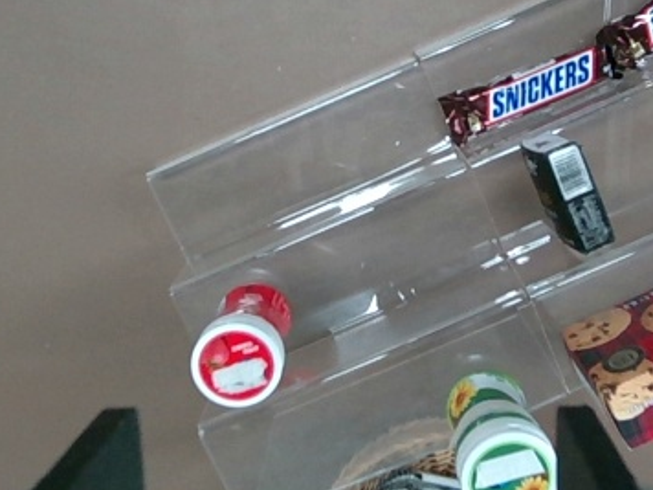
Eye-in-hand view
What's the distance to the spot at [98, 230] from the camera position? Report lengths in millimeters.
607mm
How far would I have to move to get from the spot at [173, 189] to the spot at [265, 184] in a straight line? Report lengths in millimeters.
72mm
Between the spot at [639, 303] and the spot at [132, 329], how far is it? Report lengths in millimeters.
396mm
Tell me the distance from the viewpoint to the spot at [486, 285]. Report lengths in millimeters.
585mm
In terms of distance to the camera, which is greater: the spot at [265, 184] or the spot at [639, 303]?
the spot at [265, 184]
